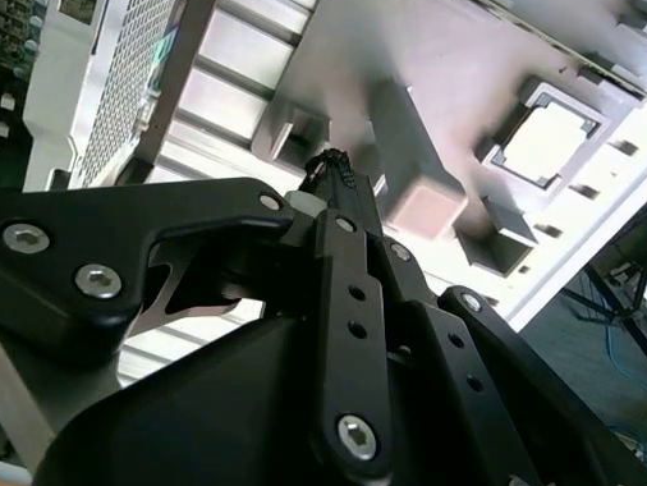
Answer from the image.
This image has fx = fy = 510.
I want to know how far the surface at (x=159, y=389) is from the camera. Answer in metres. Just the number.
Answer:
0.068
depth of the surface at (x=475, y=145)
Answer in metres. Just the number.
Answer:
0.353
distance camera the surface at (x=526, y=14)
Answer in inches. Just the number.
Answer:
12.0
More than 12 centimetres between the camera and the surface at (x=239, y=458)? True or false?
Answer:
False.
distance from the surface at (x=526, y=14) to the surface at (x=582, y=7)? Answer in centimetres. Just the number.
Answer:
3.3
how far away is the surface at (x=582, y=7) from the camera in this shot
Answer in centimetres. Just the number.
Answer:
30.3
